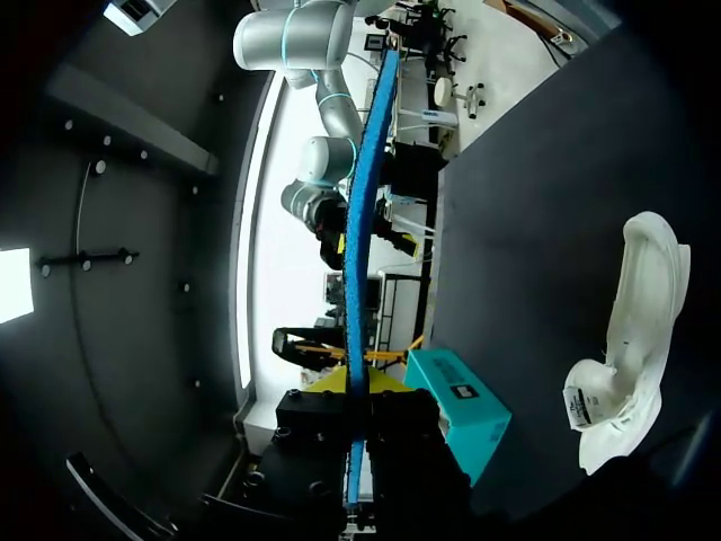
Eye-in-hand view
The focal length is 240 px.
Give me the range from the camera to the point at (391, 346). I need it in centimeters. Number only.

330

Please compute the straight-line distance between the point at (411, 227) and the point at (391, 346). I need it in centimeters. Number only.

171

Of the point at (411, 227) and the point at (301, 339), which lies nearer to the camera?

point at (301, 339)

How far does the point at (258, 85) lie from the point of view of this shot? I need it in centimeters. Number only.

255

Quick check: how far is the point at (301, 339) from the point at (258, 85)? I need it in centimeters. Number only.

377

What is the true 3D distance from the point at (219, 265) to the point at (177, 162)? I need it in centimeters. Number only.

150

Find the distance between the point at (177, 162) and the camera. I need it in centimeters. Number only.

181

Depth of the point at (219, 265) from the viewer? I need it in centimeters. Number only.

283

